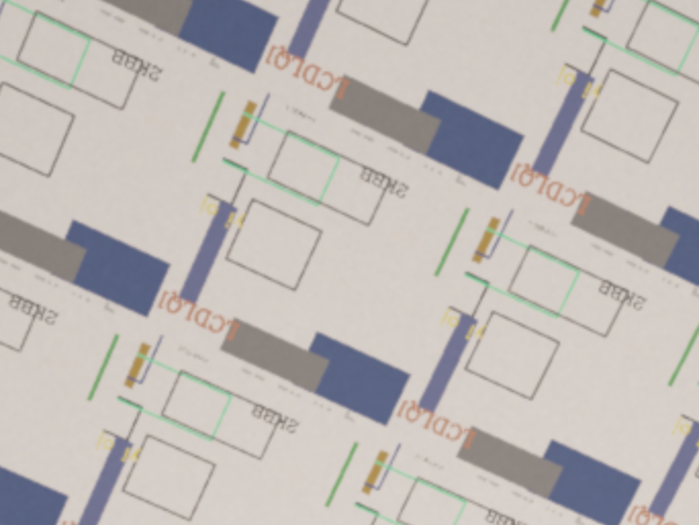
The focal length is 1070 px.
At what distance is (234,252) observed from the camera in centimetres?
20.8

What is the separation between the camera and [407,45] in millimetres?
203

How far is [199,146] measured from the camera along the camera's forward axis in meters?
0.207

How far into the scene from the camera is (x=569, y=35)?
0.201 m

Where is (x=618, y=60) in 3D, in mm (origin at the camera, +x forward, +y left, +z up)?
(200, -50, 38)

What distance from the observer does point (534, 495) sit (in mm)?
209

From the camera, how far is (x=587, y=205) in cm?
20.3

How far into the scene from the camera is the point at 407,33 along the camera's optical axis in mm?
202

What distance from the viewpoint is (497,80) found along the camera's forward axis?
202 mm

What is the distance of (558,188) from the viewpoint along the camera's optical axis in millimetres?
203
